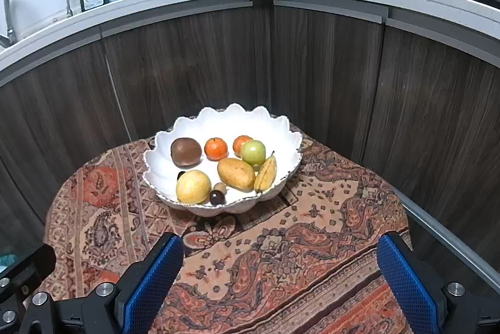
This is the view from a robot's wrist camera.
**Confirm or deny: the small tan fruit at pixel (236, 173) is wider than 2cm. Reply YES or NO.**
YES

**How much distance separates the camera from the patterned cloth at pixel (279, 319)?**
approx. 27.7cm

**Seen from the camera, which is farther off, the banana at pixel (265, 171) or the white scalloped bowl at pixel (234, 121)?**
the white scalloped bowl

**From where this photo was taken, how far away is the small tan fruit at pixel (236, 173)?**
approx. 43.5cm

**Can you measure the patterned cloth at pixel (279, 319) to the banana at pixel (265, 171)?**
approx. 23.7cm

